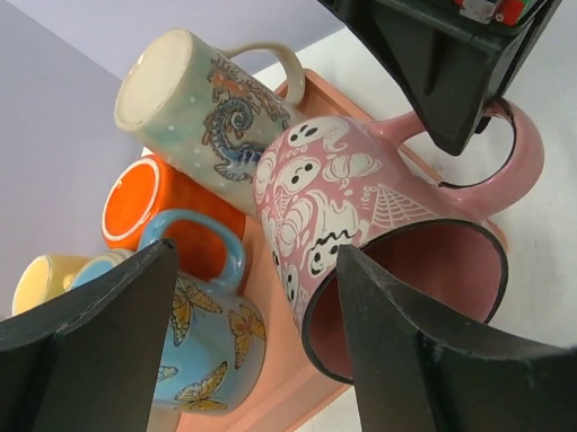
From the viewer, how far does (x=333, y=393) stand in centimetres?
27.7

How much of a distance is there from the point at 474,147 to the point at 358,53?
0.156m

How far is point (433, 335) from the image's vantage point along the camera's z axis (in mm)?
76

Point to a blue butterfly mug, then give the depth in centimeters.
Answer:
(206, 338), 26.6 centimeters

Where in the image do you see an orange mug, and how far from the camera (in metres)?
[141, 209], 0.318 metres

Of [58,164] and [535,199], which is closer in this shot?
[535,199]

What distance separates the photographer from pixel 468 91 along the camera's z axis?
16.8 cm

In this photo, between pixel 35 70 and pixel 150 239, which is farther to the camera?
pixel 35 70

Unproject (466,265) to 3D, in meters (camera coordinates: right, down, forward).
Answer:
(0.076, 0.021, 0.194)

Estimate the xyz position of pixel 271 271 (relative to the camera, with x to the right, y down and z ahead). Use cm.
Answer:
(-1.3, 4.1, 33.5)

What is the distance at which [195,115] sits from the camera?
0.832 ft

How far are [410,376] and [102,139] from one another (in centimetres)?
55.8

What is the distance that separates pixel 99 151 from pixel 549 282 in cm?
50.0

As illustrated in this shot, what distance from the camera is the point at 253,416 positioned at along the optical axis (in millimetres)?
267

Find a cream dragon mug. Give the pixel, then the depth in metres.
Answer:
[198, 113], 0.254 metres

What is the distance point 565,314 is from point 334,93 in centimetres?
20.8

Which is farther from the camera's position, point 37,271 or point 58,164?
point 58,164

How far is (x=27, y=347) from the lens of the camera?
6.4 cm

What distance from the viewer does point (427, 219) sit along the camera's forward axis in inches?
6.24

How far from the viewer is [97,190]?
53.6 centimetres
